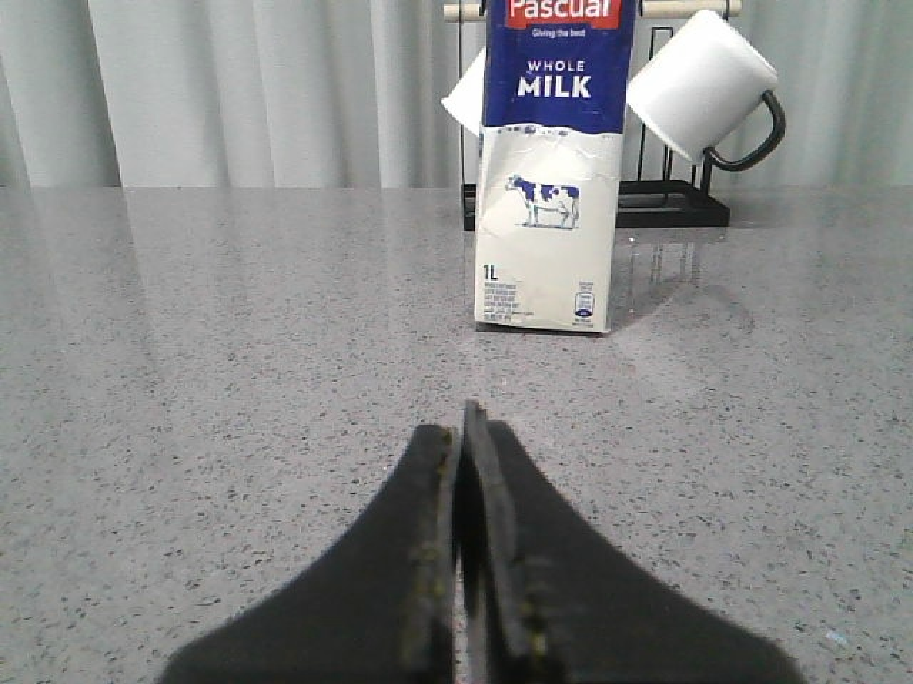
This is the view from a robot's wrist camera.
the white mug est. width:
11.4 cm
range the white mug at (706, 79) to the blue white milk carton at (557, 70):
23.6 cm
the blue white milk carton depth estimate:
34.2 cm
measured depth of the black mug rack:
68.3 cm
